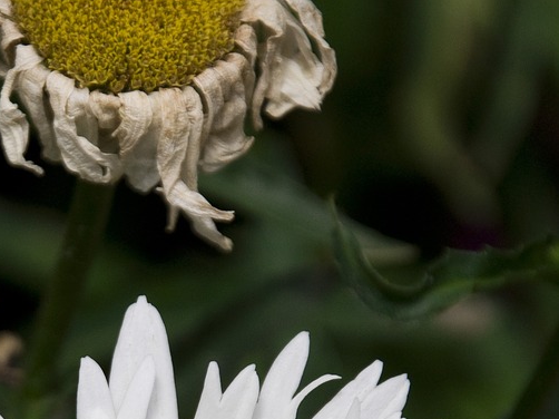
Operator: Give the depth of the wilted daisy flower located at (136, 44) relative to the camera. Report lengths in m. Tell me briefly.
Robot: About 0.247 metres.
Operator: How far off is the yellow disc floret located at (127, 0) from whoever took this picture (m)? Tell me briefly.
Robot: Maybe 0.248 metres.
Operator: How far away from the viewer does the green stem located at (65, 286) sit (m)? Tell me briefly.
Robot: It's roughly 0.274 metres from the lens.
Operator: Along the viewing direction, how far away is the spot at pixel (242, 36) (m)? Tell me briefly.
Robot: 0.252 metres from the camera.
